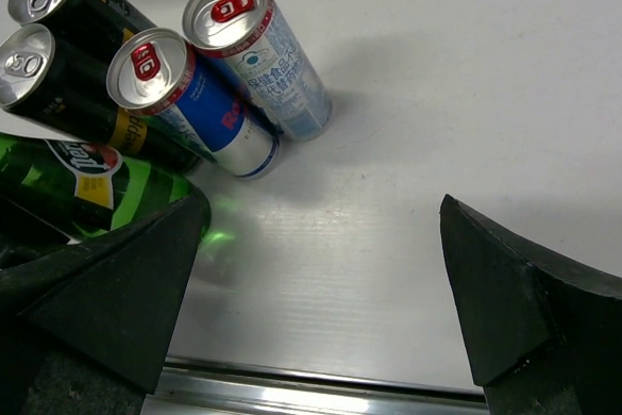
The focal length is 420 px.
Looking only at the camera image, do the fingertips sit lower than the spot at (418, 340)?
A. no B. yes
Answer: A
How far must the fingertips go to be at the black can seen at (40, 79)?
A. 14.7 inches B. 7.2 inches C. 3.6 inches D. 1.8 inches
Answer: B
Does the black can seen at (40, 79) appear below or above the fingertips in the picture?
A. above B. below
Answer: A
